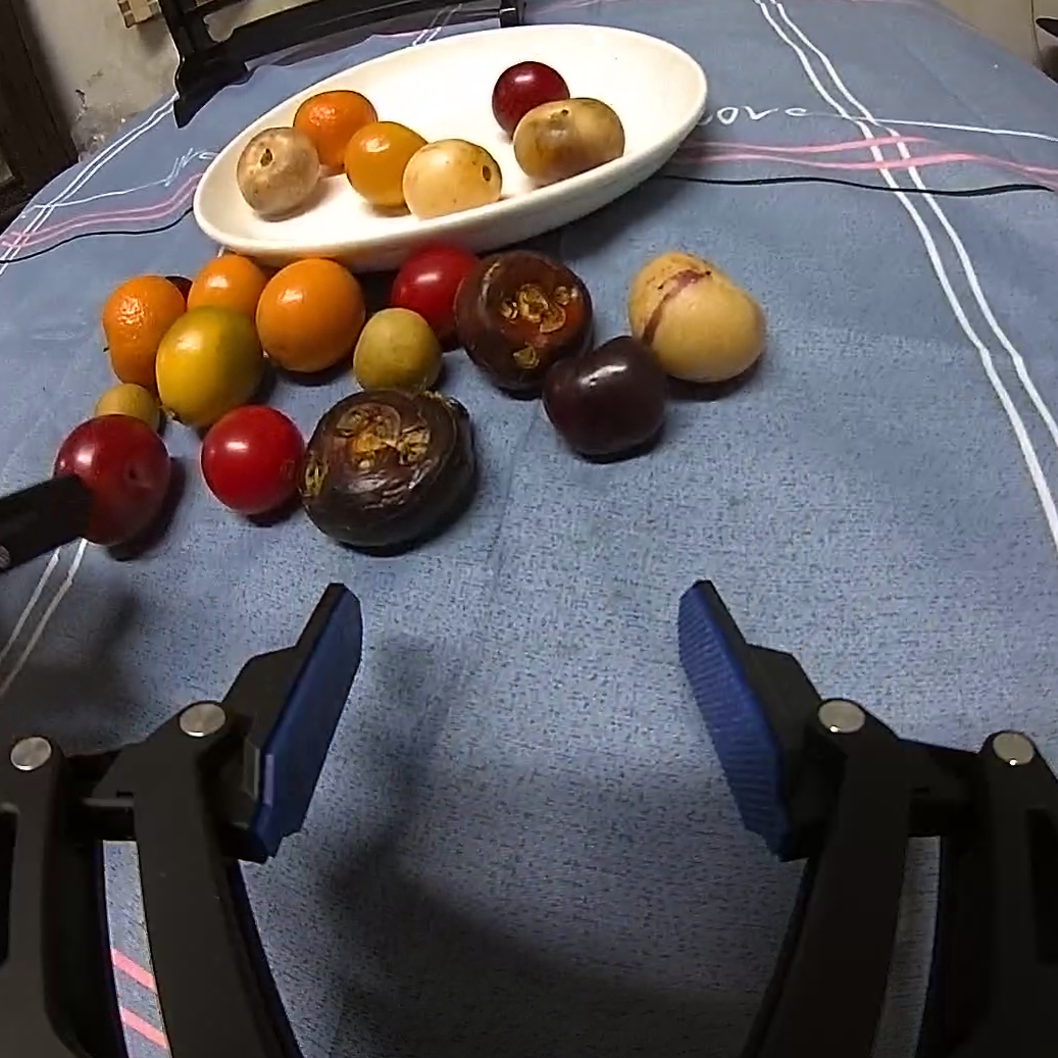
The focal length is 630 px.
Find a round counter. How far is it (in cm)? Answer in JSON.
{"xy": [990, 422], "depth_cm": 14.3}
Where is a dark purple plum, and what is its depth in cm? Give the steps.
Pixel: (603, 395)
Endpoints: (554, 427), (665, 378)
Apparent size = √((665 − 554)² + (427 − 378)²) = 121 px
Actual size ≈ 3.0 cm
Depth = focal length × actual size ÷ apparent size = 630 × 3.0 ÷ 121 = 15.6 cm
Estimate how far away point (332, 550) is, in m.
0.159
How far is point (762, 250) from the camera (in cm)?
20.3
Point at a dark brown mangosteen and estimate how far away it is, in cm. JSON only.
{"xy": [388, 466], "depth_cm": 14.6}
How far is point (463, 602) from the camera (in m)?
0.143
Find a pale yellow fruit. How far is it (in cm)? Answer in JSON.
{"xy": [694, 317], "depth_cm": 15.3}
